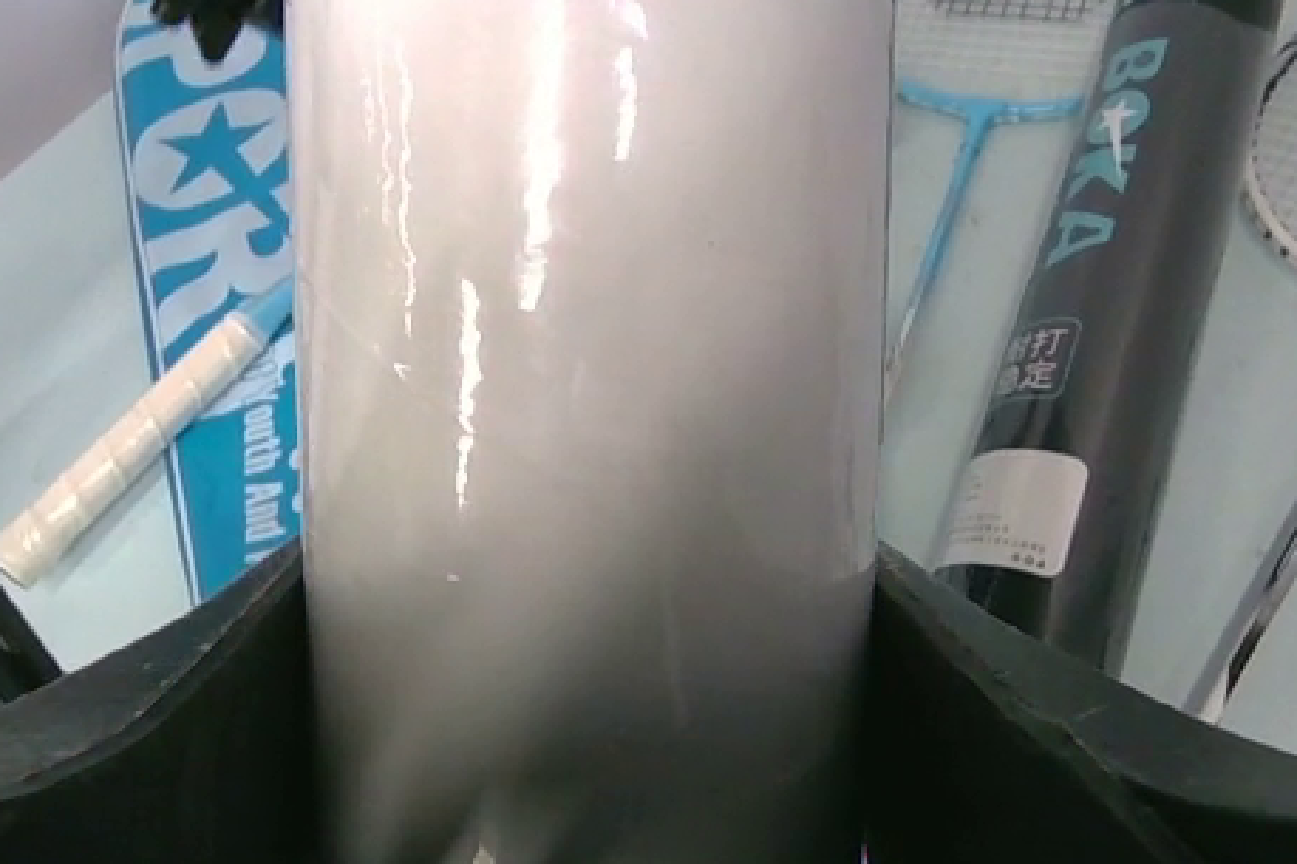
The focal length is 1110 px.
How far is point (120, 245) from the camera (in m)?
0.65
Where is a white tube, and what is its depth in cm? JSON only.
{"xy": [590, 32], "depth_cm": 9.1}
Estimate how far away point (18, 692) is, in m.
0.51
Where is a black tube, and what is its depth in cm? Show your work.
Location: (1054, 505)
Edges: (1034, 259), (1207, 303)
Apparent span = sqrt((1207 - 1034)^2 + (303 - 259)^2) = 179 px
Real span ≈ 6.1 cm
Depth = focal length * real span / apparent span = 1110 * 6.1 / 179 = 37.8 cm
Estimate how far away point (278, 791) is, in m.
0.11
